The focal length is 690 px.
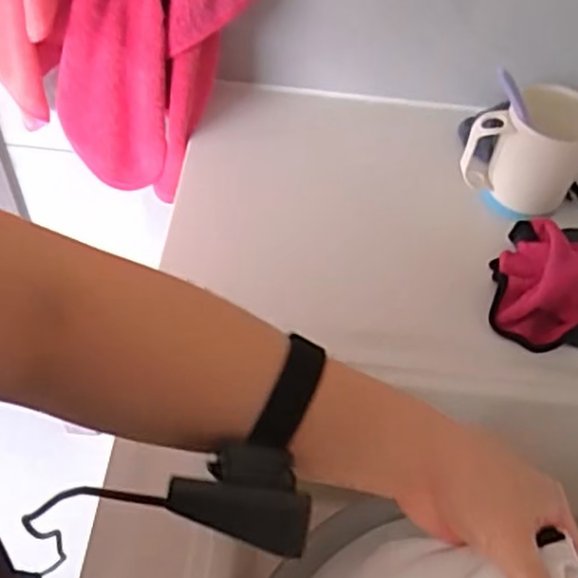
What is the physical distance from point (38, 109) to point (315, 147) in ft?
0.953

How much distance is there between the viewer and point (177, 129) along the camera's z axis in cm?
68.4

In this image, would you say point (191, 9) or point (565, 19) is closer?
point (191, 9)

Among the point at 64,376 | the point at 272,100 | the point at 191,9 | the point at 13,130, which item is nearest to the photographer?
the point at 64,376

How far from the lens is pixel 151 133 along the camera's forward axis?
0.688 m

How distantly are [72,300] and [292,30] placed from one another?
501mm

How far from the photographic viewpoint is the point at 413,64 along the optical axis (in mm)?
730

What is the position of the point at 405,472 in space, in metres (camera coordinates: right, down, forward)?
(0.062, 0.097, 0.373)

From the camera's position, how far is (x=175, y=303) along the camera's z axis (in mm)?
337

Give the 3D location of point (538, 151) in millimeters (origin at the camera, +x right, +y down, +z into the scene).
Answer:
(215, -119, 587)

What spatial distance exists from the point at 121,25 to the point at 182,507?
1.517ft

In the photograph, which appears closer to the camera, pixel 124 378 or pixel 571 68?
pixel 124 378

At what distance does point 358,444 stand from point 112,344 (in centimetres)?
13.8

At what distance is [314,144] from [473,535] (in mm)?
436

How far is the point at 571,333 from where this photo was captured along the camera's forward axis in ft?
1.830

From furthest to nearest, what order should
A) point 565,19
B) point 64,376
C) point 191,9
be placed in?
point 565,19, point 191,9, point 64,376

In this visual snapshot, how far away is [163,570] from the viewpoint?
473mm

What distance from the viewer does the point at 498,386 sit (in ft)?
1.842

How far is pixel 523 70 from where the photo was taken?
2.315ft

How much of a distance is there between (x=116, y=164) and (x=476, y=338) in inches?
15.90

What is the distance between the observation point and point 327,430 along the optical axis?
36.5cm

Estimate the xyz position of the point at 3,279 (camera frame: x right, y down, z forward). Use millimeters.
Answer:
(-123, -4, 299)

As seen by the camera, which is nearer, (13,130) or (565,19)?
(565,19)
